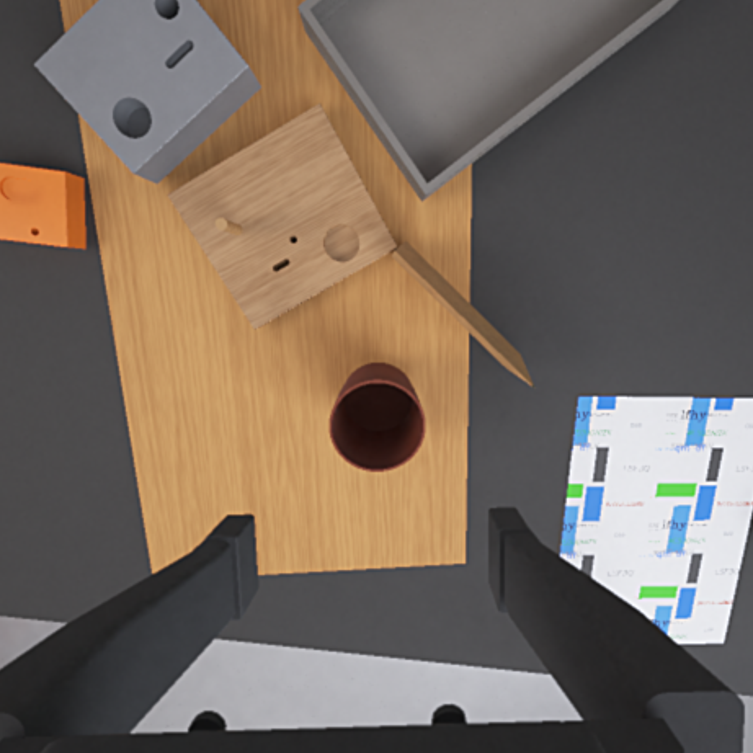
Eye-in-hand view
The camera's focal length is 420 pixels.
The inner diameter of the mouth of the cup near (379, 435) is 2.8in.
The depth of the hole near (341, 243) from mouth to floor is 0.3in.
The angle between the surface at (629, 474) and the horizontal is 0°.
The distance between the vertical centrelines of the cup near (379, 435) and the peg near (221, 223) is 7.5in.
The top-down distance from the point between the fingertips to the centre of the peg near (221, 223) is 6.8in.
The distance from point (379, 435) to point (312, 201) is 8.4in.
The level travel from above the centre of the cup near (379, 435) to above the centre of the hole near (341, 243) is 5.7in.
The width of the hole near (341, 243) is 1.2in.
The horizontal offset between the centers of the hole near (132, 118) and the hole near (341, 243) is 6.8in.
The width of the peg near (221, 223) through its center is 0.4in.
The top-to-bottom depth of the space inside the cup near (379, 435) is 3.2in.
